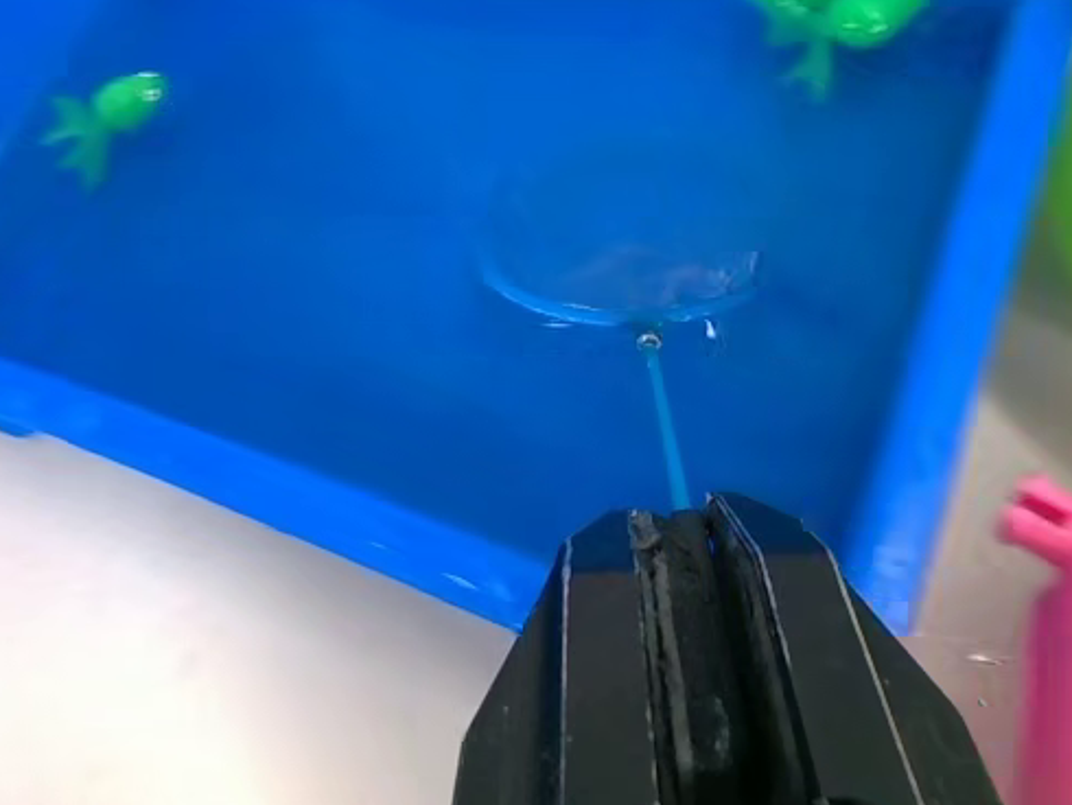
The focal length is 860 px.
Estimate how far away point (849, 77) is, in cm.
19.6
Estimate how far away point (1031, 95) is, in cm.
14.5
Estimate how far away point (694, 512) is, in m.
0.087
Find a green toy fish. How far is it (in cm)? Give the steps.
Position in the image: (125, 101)
Edge pixels: (59, 164), (126, 77)
Size in pixels = √((126 - 59)² + (164 - 77)²) = 110 px
Physical size ≈ 3.3 cm
Distance from the camera = focal length · physical size / size in pixels = 860 · 3.3 / 110 = 25.8 cm
